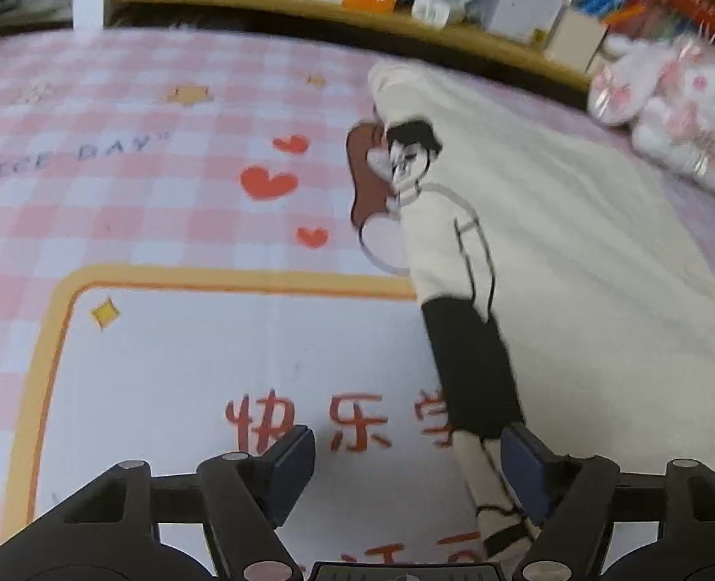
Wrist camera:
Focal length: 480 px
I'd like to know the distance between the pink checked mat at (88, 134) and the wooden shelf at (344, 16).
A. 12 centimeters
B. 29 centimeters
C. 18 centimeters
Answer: B
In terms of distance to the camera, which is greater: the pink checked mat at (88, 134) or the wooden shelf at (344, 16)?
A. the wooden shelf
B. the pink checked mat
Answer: A
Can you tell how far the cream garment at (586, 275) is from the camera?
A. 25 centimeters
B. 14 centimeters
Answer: A
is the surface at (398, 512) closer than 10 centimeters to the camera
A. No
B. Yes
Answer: A
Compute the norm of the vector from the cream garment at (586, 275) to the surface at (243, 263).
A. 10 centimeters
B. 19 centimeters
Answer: B
